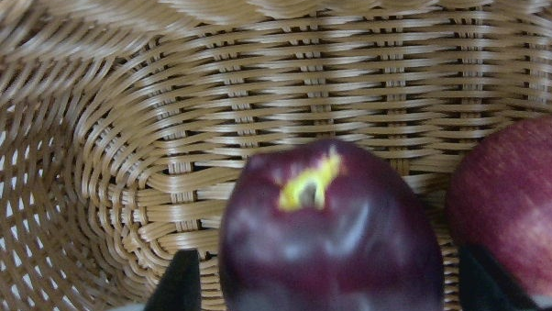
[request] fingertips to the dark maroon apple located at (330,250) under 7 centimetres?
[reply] Yep.
